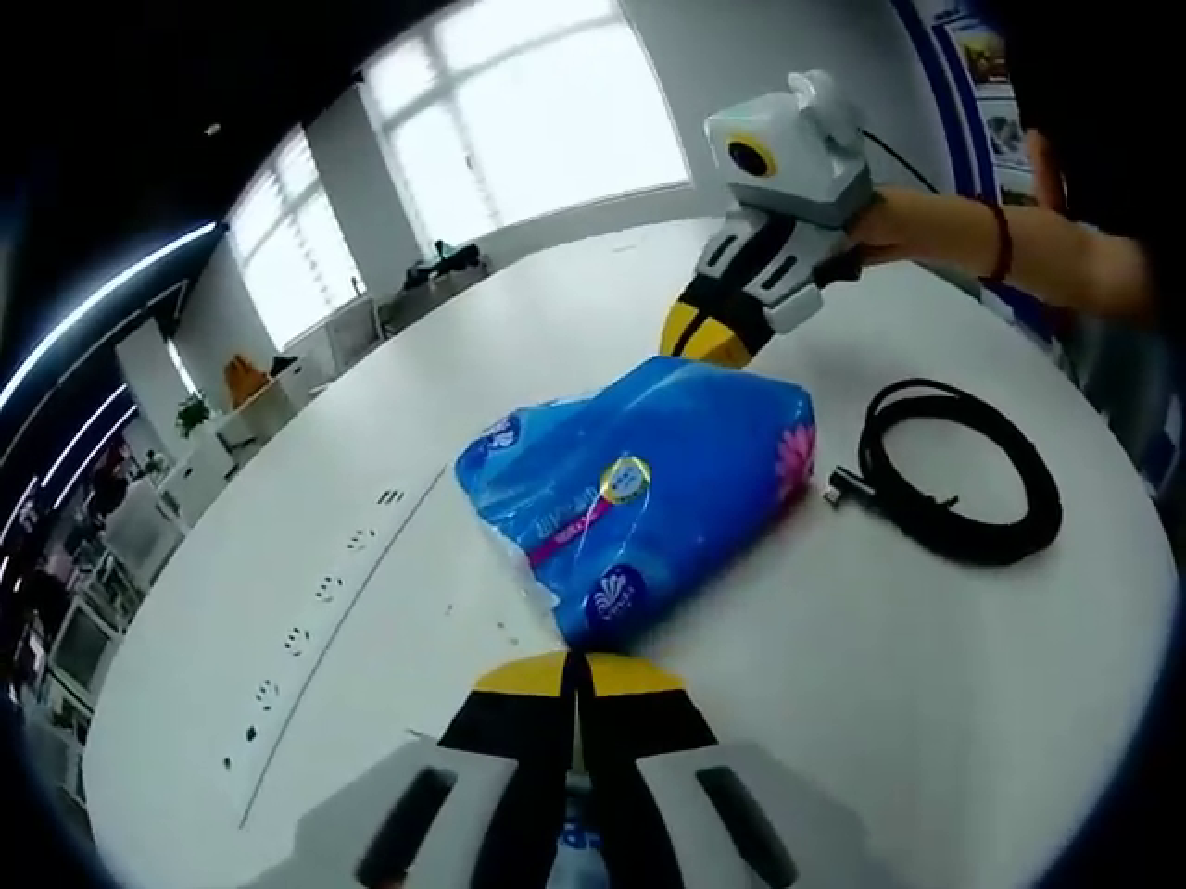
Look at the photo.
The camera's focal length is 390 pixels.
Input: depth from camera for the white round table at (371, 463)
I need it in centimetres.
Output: 33.7 centimetres.
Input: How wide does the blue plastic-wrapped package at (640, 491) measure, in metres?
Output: 0.082 metres.
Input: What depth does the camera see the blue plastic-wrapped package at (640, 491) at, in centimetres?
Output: 13.5 centimetres.
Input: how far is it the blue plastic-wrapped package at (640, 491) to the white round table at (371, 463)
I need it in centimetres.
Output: 30.2 centimetres.
